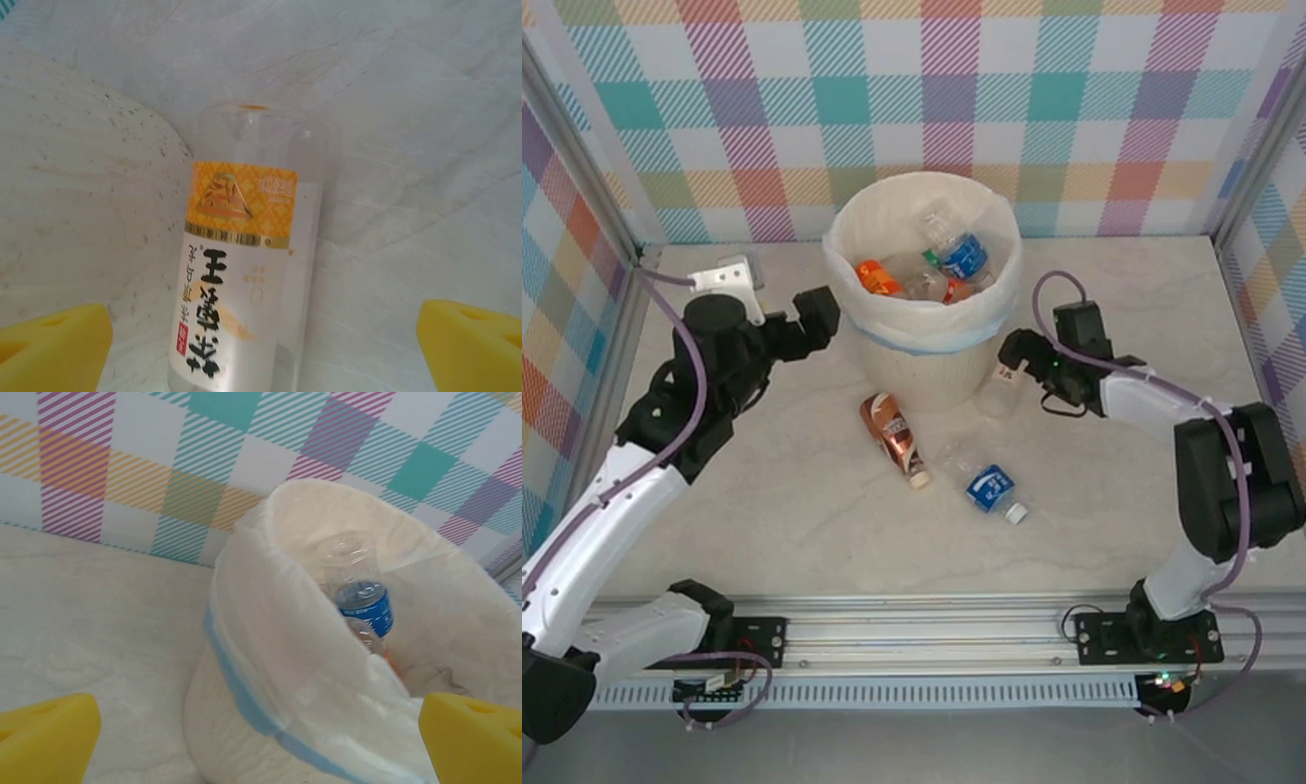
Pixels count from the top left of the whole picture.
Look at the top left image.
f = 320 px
How far is the orange-and-white label @ (241,270) from my fingertips? Answer in mm. Digits only. Answer: 25
